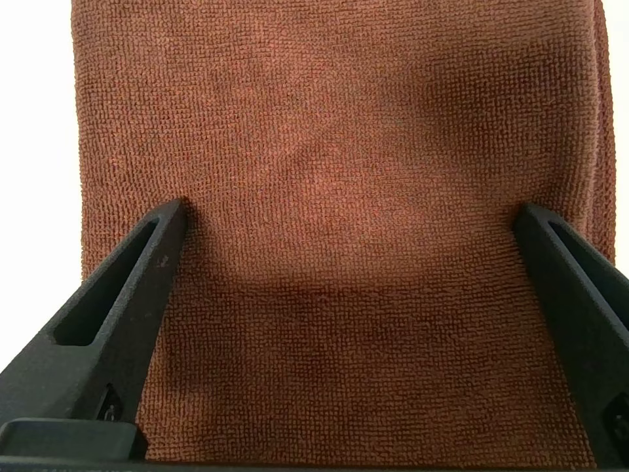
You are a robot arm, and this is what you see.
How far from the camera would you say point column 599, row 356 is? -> Depth: 0.086 m.
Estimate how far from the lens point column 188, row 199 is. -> Its depth is about 0.127 m.
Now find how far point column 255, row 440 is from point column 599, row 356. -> Roughly 0.090 m.
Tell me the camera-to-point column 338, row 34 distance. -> Roughly 0.131 m.
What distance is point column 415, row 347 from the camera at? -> 0.126 m.
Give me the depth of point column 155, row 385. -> Close to 0.123 m.
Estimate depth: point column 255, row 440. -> Depth: 0.122 m.
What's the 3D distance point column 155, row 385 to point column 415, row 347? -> The distance is about 0.077 m.
